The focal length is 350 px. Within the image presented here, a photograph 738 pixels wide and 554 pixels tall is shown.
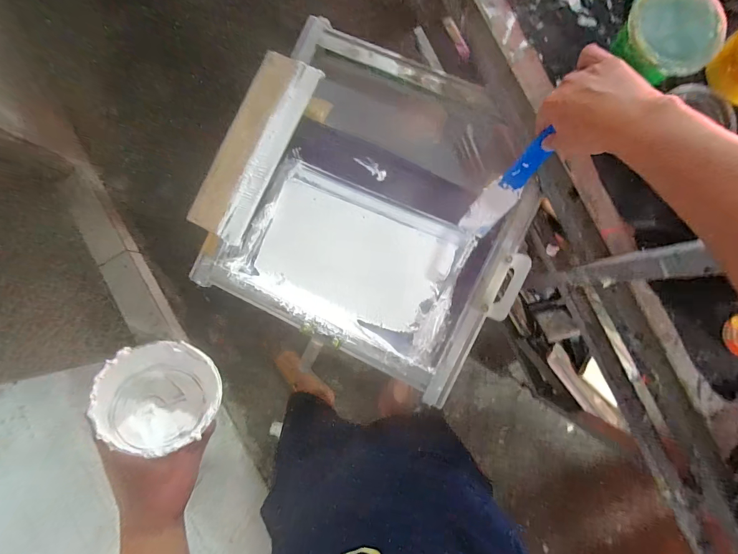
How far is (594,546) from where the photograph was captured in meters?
1.101

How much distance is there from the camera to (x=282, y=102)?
2.022ft

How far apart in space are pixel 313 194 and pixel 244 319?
797mm

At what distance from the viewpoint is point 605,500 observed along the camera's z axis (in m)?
1.110

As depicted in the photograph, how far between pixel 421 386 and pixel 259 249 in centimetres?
39.0

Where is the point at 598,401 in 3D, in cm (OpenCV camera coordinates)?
(61.3, 33.2, 92.8)

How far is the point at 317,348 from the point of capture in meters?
0.620

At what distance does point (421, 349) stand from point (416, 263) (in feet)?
0.507

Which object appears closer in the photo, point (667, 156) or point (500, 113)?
point (667, 156)

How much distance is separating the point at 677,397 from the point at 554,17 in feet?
1.960

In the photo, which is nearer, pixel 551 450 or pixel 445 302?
pixel 445 302

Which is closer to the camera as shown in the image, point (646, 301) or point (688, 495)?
point (646, 301)

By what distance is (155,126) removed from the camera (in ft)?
3.856

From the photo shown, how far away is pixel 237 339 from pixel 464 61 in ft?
3.654

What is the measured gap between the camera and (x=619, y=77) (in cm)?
32.1

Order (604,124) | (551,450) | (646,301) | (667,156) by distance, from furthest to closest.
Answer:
(551,450)
(646,301)
(604,124)
(667,156)

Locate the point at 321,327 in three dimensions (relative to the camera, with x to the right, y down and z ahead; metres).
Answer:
(-0.085, 0.091, 0.621)

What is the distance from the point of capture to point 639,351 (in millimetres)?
539

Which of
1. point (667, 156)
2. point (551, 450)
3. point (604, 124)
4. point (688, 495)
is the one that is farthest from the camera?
point (551, 450)

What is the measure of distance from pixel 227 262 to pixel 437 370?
429 mm

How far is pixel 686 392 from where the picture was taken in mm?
489

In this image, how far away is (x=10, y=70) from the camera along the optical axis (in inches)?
41.60

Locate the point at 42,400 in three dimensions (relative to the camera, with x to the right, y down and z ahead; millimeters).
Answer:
(-646, 244, 686)
